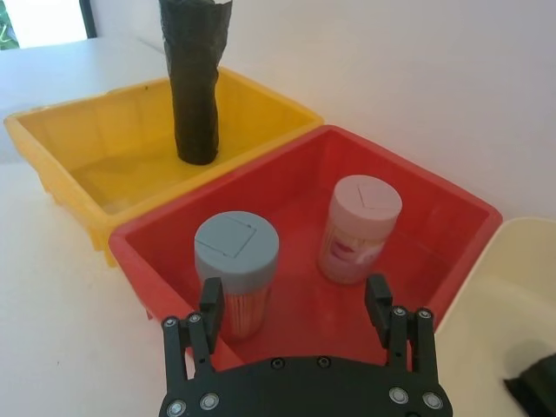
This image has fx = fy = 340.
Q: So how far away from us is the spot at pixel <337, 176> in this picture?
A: From the viewpoint of this photo, the spot at pixel <337, 176> is 35.3 centimeters away.
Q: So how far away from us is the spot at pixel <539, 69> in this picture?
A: From the viewpoint of this photo, the spot at pixel <539, 69> is 26.5 centimeters away.
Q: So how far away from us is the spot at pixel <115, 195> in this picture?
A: From the viewpoint of this photo, the spot at pixel <115, 195> is 33.2 centimeters away.
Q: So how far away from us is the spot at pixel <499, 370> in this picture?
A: From the viewpoint of this photo, the spot at pixel <499, 370> is 24.1 centimeters away.
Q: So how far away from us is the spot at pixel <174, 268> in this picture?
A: From the viewpoint of this photo, the spot at pixel <174, 268> is 25.8 centimeters away.
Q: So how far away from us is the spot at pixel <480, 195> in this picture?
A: From the viewpoint of this photo, the spot at pixel <480, 195> is 33.8 centimeters away.
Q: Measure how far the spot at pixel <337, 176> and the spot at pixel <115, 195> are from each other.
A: Taking depth into account, the spot at pixel <337, 176> and the spot at pixel <115, 195> are 22.1 centimeters apart.
